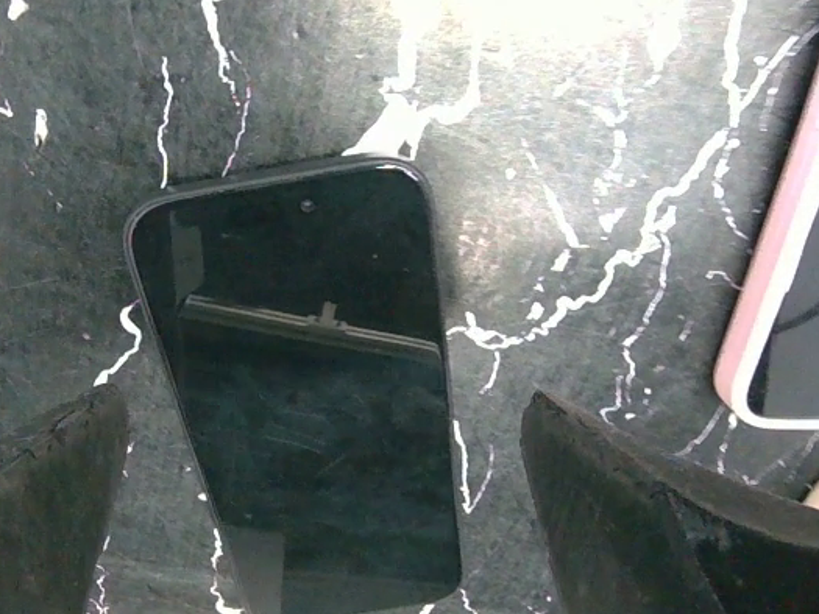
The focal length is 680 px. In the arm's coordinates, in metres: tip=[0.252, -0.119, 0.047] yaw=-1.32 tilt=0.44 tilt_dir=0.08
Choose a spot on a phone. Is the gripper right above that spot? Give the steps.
Phone: at (283, 256)
Spot straight below the gripper: (314, 350)
Gap right in the image: about -0.008 m
Gap up in the image: about 0.027 m
Image right, in the arm's axes = (cos(yaw), sin(yaw)) = (cos(-1.32), sin(-1.32)) = (0.248, -0.969)
Image up, in the arm's axes = (-sin(yaw), cos(yaw)) = (0.969, 0.248)
Move = gap right * image right + gap up * image up = -0.008 * (0.248, -0.969) + 0.027 * (0.969, 0.248) = (0.024, 0.014) m
New position = tip + move = (0.252, -0.119) + (0.024, 0.014) = (0.276, -0.105) m
Length of the move = sqrt(0.024^2 + 0.014^2) = 0.028 m
Lined up (within 0.02 m)? 0.028 >= 0.02, so no
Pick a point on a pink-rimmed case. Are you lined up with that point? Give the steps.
Pink-rimmed case: at (779, 251)
Spot straight below the gripper: (314, 350)
Gap right in the image: about 0.113 m
Gap up in the image: about 0.027 m
Image right, in the arm's axes = (cos(yaw), sin(yaw)) = (cos(-1.32), sin(-1.32)) = (0.248, -0.969)
Image up, in the arm's axes = (-sin(yaw), cos(yaw)) = (0.969, 0.248)
Move = gap right * image right + gap up * image up = 0.113 * (0.248, -0.969) + 0.027 * (0.969, 0.248) = (0.054, -0.103) m
New position = tip + move = (0.252, -0.119) + (0.054, -0.103) = (0.306, -0.222) m
Length of the move = sqrt(0.054^2 + (-0.103)^2) = 0.116 m
Lined up (within 0.02 m)? 0.116 >= 0.02, so no
